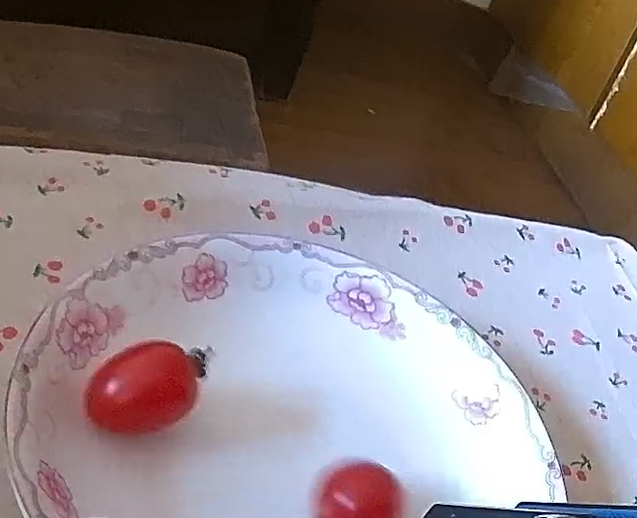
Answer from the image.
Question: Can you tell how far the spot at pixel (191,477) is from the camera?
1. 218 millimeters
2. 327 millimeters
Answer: 1

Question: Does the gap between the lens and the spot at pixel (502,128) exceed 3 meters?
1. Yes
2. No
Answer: 2

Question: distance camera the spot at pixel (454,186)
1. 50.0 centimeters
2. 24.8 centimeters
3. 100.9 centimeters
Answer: 3

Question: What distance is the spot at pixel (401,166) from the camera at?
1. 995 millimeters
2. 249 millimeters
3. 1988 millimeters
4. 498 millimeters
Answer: 1

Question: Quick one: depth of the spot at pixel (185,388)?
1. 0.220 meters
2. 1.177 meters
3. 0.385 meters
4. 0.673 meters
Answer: 1

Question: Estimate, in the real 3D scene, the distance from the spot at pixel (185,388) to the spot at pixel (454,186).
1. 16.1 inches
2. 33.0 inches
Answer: 2

